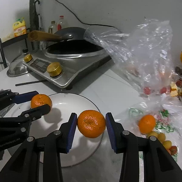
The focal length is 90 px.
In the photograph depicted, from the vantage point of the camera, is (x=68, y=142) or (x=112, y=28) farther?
(x=112, y=28)

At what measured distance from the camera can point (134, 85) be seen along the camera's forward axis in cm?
31.2

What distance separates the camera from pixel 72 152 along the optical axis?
0.14m

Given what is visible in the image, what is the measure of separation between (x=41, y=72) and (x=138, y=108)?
0.980ft

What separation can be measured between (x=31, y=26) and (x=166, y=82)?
1.18 metres

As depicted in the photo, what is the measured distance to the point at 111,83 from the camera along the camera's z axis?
33.1 cm

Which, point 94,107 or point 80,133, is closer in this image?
point 80,133

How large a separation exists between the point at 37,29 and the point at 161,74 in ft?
3.61

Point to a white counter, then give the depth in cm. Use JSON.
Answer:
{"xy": [92, 88], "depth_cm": 30.3}

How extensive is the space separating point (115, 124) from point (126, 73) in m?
0.28

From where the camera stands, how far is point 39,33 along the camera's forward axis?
0.17m

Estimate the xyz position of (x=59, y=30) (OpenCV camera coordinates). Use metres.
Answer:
(-0.164, -0.319, 0.395)

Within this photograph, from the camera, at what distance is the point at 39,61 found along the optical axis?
0.30 meters

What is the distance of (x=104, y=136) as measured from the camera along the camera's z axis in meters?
0.18

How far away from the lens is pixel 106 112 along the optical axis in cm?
23.1

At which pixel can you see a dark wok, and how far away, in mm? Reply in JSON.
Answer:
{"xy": [75, 48], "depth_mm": 332}

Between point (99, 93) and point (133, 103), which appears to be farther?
point (99, 93)

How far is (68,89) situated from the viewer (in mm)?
294

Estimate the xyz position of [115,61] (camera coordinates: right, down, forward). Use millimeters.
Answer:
(96, -115, 338)
